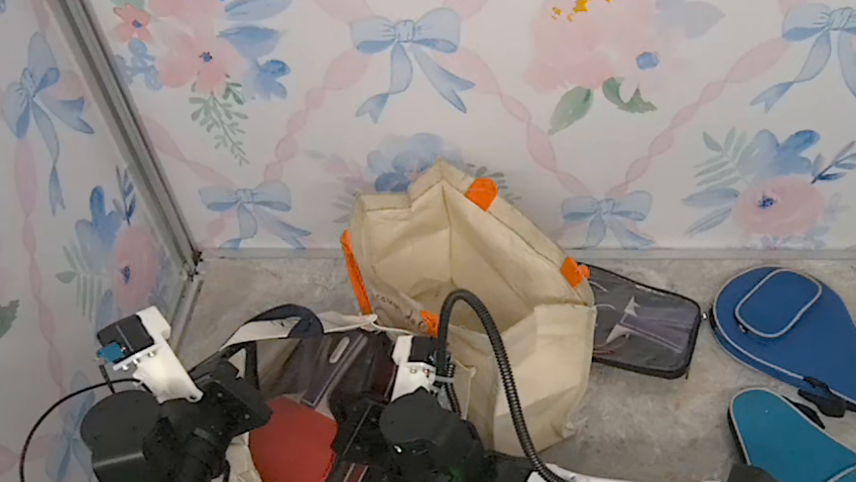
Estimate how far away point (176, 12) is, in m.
0.948
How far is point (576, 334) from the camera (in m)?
0.869
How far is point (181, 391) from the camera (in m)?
0.651
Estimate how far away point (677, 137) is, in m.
1.101
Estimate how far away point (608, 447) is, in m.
1.012
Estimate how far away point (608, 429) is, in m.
1.027
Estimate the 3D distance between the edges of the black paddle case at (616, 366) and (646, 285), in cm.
15.8
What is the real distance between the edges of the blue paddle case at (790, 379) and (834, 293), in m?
0.166
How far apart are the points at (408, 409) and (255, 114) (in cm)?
60.5
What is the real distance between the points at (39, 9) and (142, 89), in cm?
15.8
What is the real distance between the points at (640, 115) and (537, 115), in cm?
14.6
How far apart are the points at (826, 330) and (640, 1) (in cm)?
53.1
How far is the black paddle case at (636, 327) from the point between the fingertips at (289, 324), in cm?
54.4
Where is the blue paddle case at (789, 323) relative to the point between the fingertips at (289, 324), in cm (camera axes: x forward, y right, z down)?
33.9, 62.3, -0.5
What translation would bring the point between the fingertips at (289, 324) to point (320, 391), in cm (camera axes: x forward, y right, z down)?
10.5, 0.4, 7.5
